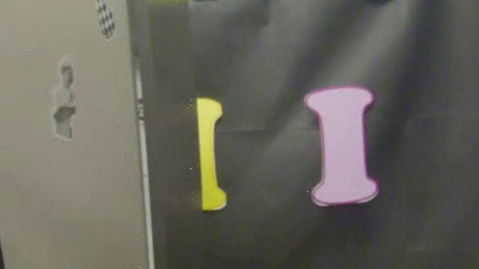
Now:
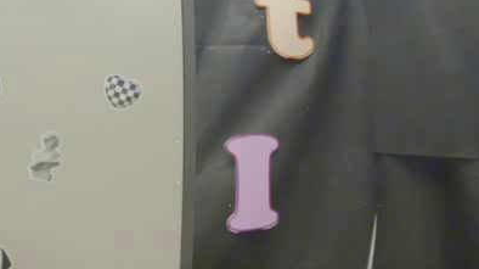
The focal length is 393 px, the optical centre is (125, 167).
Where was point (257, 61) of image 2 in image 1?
[335, 2]
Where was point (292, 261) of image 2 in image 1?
[400, 243]
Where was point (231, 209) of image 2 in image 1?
[316, 178]
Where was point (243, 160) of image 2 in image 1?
[328, 117]
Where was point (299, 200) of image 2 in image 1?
[407, 166]
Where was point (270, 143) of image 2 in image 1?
[362, 96]
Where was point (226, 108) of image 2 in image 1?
[306, 57]
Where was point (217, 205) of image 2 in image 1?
[300, 172]
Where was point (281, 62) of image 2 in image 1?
[365, 1]
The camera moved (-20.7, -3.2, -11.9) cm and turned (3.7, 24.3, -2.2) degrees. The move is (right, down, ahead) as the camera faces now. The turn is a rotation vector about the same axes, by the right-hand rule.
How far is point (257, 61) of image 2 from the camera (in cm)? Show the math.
In image 1: (335, 2)
Lens distortion: too large to triangulate
Depth by eye ≈ 100.2 cm
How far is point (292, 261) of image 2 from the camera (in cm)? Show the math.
In image 1: (400, 243)
Lens distortion: too large to triangulate
Depth by eye ≈ 104.0 cm
